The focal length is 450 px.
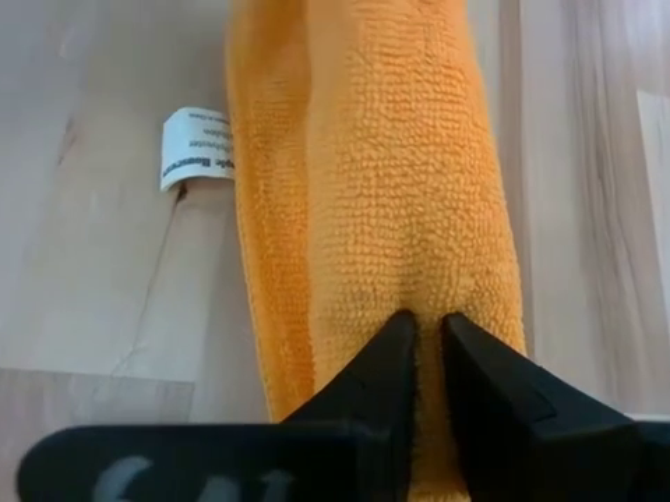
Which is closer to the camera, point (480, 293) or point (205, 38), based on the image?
point (480, 293)

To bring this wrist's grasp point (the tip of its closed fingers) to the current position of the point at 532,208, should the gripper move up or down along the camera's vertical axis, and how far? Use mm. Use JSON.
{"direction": "up", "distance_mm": 32}

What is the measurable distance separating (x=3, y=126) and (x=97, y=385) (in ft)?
0.210

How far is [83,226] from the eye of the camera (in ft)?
0.353

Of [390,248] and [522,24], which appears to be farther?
[522,24]

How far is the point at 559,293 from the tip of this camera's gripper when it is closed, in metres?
0.037

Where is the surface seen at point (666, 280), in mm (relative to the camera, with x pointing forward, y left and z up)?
(112, -89, -8)

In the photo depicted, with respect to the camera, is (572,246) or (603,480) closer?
(603,480)

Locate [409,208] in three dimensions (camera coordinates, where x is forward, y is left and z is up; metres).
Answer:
(0.098, -0.016, 0.009)

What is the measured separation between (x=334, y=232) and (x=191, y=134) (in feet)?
0.145

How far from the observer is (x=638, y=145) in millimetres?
122

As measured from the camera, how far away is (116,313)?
4.07 inches

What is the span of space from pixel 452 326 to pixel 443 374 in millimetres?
10

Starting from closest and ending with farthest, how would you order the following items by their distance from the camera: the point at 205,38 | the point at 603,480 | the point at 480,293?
the point at 603,480, the point at 480,293, the point at 205,38

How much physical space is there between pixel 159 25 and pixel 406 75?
2.62 inches

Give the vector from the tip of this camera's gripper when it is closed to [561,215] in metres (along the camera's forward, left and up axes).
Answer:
(0.007, -0.039, 0.030)

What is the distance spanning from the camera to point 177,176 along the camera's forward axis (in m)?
0.110

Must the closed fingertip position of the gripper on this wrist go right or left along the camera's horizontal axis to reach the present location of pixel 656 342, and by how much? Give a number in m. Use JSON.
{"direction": "right", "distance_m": 0.061}

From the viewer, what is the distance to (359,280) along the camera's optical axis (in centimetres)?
9.6

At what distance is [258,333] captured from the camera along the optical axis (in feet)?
0.335

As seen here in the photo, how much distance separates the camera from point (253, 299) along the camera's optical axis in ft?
0.348

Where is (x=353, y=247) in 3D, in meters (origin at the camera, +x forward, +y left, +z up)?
(0.097, -0.004, 0.001)

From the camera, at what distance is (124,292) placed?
0.105m

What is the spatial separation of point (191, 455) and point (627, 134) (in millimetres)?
138

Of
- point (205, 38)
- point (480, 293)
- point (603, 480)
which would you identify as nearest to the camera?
point (603, 480)

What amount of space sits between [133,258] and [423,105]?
2.93 inches

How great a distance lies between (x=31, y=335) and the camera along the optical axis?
0.332ft
